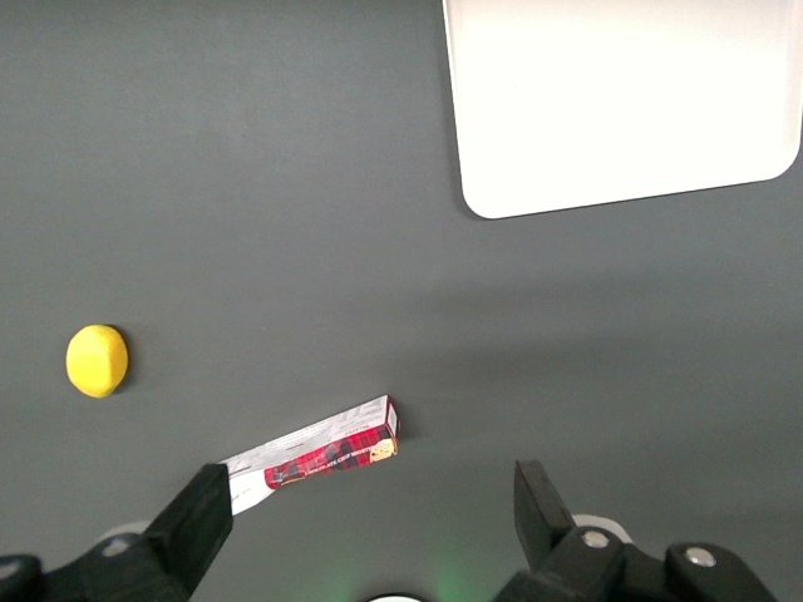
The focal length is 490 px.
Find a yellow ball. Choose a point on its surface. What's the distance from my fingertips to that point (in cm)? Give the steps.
Where the fingertips would meet: pixel (368, 463), depth ≈ 16.3 cm
Yellow ball: pixel (97, 359), depth ≈ 56.0 cm
Ahead = object depth - fingertip depth = 56.0 - 16.3 = 39.7 cm
Right of the fingertips ≈ -34.4 cm
Down from the fingertips ≈ 0.8 cm
Straight-line distance = √(ahead² + right² + down²) = √(39.7² + (-34.4)² + 0.8²) = 52.5 cm
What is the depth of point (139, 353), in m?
0.58
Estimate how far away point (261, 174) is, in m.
0.53
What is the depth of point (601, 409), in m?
0.60
